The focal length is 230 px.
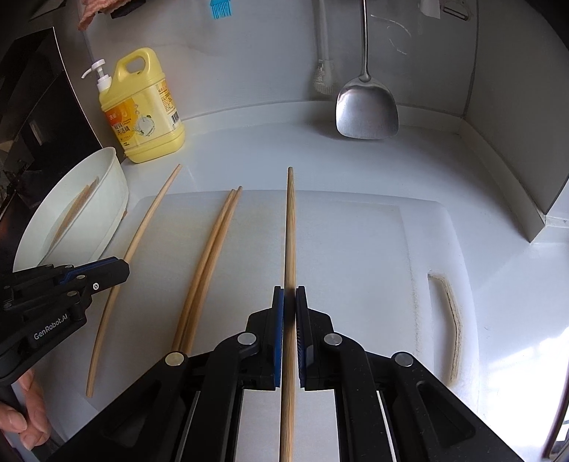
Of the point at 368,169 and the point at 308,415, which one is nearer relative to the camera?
the point at 308,415

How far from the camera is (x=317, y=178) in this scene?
264mm

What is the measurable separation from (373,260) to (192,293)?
151 mm

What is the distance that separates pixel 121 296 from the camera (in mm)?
183

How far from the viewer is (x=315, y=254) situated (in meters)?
0.186

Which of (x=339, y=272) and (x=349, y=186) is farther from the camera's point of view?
(x=349, y=186)

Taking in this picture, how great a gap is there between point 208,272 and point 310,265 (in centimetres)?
8.6

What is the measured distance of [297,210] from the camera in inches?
8.64

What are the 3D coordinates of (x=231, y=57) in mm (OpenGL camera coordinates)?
(-91, 298, -300)

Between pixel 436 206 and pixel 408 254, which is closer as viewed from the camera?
pixel 408 254

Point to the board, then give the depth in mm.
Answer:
(361,249), 183 mm

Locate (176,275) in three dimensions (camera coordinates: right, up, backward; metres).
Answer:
(-0.100, -0.040, -0.190)

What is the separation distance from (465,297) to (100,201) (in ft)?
1.318

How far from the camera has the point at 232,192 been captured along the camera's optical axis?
0.243 m

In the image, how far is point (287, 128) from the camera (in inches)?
14.22

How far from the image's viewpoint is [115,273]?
13.6 cm

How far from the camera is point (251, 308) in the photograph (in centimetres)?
16.2

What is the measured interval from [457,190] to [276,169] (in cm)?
24.1
